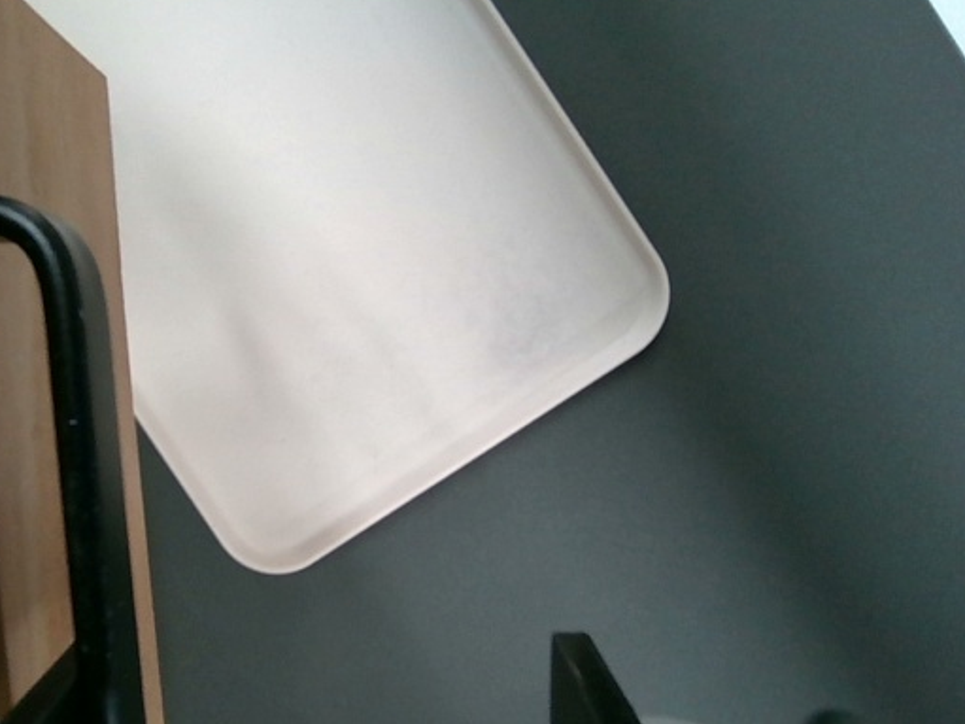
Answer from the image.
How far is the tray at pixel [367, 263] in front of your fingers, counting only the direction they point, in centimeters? 23.7
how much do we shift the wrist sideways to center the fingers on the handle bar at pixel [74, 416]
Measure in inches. left by 1.6
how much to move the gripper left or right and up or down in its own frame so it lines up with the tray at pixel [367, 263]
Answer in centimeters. right by 0.4, up by 9.2
